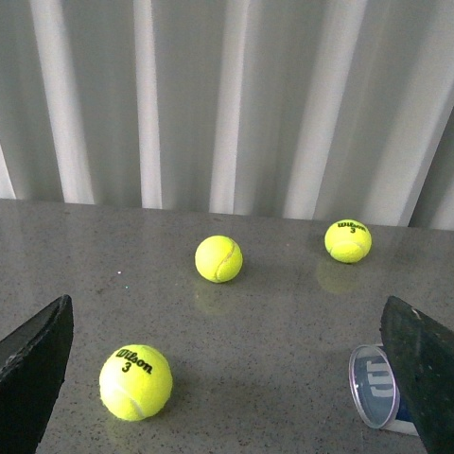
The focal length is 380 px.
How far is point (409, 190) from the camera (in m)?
0.666
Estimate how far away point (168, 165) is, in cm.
67.6
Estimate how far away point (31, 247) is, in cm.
59.7
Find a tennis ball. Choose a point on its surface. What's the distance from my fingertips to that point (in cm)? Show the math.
Where the fingertips would meet: at (223, 312), depth ≈ 10.2 cm
Tennis ball: at (136, 382), depth ≈ 33.0 cm
Forward = object depth - fingertip depth = 33.0 - 10.2 = 22.8 cm
Right of the fingertips ≈ -5.6 cm
Down from the fingertips ≈ 11.0 cm
Total distance = sqrt(forward^2 + right^2 + down^2) = sqrt(22.8^2 + (-5.6)^2 + 11.0^2) = 25.9 cm
